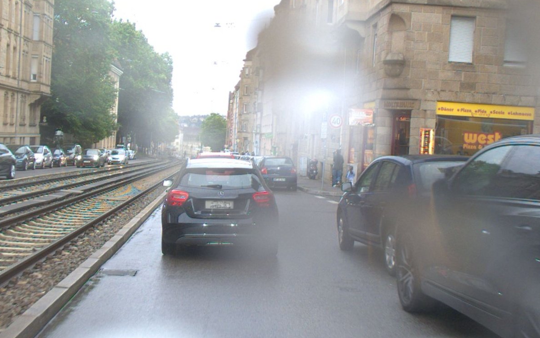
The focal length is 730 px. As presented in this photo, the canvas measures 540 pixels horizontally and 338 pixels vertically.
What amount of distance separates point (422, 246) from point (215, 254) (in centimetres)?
413

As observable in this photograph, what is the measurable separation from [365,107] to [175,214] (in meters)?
24.5

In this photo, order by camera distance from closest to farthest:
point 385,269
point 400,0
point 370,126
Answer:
point 385,269, point 400,0, point 370,126

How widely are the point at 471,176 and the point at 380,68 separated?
2465 cm

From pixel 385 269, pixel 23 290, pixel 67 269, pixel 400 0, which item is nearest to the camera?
pixel 23 290

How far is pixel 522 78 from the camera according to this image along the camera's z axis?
29506 millimetres

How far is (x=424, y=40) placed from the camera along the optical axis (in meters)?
29.1

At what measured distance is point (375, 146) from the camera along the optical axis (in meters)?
30.8

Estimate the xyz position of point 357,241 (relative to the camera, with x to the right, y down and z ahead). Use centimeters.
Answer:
(139, 112, 1194)

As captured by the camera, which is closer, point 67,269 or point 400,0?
point 67,269

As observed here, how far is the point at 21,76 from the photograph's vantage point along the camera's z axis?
60.4 metres

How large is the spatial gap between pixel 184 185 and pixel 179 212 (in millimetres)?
365

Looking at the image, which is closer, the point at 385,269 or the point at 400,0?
the point at 385,269

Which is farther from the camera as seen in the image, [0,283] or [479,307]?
[0,283]

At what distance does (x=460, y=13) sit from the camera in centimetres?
2924

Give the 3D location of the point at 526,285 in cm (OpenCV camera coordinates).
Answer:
(168, 73, 496)

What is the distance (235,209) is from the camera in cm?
1045

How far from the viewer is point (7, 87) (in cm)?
5607

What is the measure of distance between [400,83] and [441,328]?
2339 cm

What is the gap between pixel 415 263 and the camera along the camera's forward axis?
296 inches

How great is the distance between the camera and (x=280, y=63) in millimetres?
72941

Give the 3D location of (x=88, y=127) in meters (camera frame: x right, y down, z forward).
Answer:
(-18.29, -4.03, 73.26)

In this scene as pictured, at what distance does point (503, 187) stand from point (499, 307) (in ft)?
2.84
